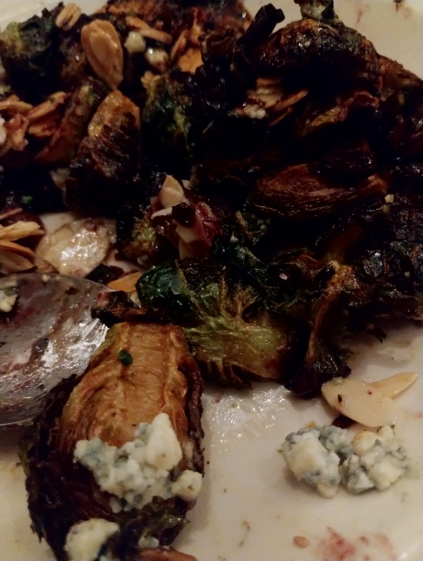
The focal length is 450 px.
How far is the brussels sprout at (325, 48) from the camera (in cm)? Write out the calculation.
Edge pixels: (258, 50), (378, 60)
Physical span ≈ 4.4 cm
Span in pixels = √((378 − 258)² + (60 − 50)²) = 120 px
Distance from the camera = focal length × physical span ÷ span in pixels = 450 × 4.4 ÷ 120 = 16.5 cm
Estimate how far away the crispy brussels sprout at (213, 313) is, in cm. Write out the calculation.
Edge pixels: (166, 261), (275, 379)
Physical span ≈ 4.4 cm
Span in pixels = √((275 − 166)² + (379 − 261)²) = 161 px
Distance from the camera = focal length × physical span ÷ span in pixels = 450 × 4.4 ÷ 161 = 12.3 cm
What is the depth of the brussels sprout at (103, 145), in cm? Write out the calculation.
Edge pixels: (133, 102), (84, 210)
Physical span ≈ 3.7 cm
Span in pixels = √((133 − 84)² + (210 − 102)²) = 119 px
Distance from the camera = focal length × physical span ÷ span in pixels = 450 × 3.7 ÷ 119 = 14.0 cm
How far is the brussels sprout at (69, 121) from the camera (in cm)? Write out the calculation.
Edge pixels: (98, 79), (48, 164)
Physical span ≈ 3.2 cm
Span in pixels = √((98 − 48)² + (164 − 79)²) = 99 px
Distance from the camera = focal length × physical span ÷ span in pixels = 450 × 3.2 ÷ 99 = 14.5 cm
